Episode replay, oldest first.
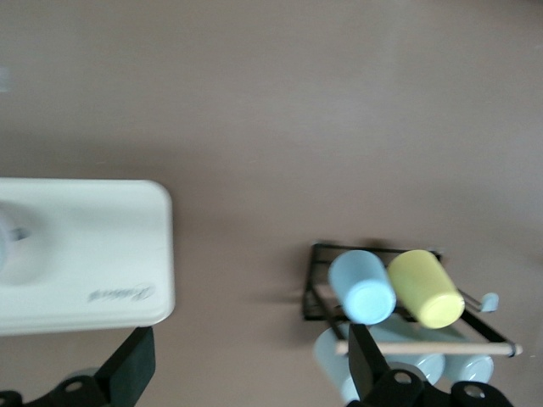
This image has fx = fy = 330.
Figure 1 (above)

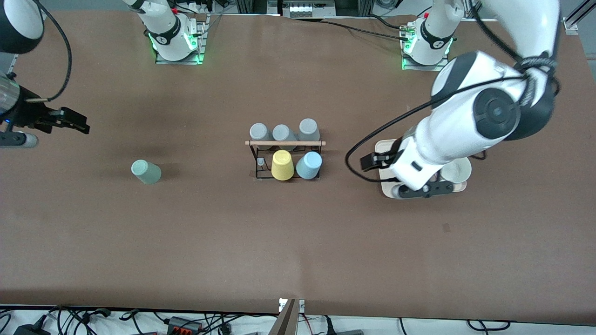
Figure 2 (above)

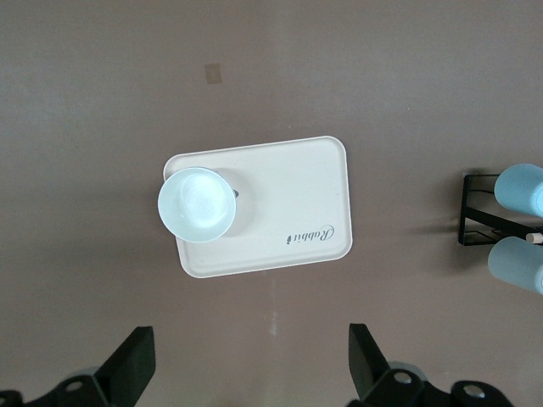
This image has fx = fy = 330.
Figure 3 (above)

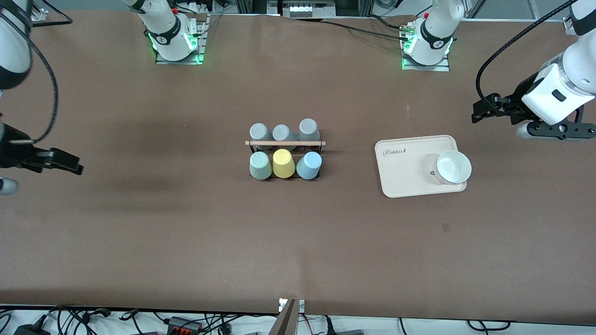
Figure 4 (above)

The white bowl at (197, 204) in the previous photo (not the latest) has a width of 12.0 centimetres.
